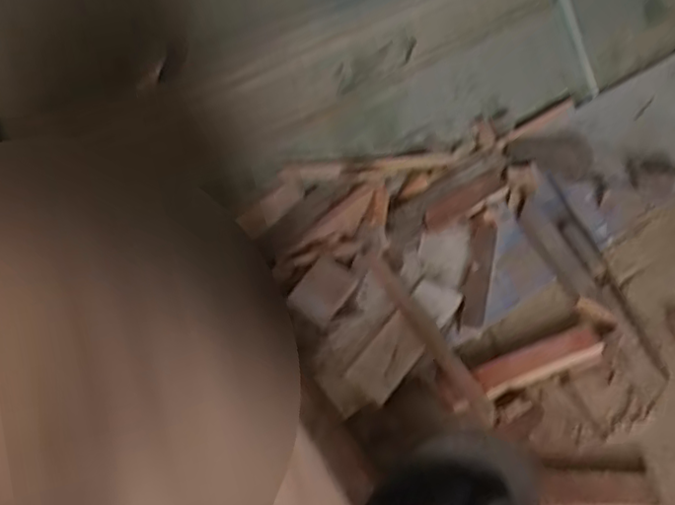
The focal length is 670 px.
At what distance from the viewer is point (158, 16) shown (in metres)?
0.805

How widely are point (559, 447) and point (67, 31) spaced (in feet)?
2.473

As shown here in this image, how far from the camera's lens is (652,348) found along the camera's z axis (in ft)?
2.601

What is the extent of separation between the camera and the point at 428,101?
100.3cm

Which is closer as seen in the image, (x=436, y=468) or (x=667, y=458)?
(x=436, y=468)

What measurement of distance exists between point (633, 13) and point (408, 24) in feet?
1.372

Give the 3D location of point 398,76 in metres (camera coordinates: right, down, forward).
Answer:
(0.089, -0.260, 0.991)

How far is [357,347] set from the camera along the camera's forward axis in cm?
80.8

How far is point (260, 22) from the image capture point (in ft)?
2.828

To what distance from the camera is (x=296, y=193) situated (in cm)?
90.1

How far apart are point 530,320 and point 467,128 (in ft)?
1.083

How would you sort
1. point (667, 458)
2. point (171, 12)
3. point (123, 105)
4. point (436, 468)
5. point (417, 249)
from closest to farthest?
point (436, 468), point (667, 458), point (171, 12), point (417, 249), point (123, 105)

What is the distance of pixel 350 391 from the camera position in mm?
780

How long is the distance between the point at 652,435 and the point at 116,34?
775 millimetres

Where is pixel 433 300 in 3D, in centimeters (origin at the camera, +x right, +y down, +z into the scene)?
(12.2, 6.1, 85.6)

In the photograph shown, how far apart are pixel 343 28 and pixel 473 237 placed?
0.343 m

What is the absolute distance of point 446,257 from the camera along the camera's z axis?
2.926 ft

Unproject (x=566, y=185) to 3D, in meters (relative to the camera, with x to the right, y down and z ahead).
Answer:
(0.327, -0.095, 0.959)

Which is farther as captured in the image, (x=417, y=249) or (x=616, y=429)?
(x=417, y=249)

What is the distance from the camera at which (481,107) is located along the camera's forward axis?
1033mm

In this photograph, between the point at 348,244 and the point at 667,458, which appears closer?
the point at 667,458

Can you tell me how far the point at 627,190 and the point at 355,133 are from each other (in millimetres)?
393

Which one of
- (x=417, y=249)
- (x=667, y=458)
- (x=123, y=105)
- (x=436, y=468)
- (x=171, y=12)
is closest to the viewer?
(x=436, y=468)
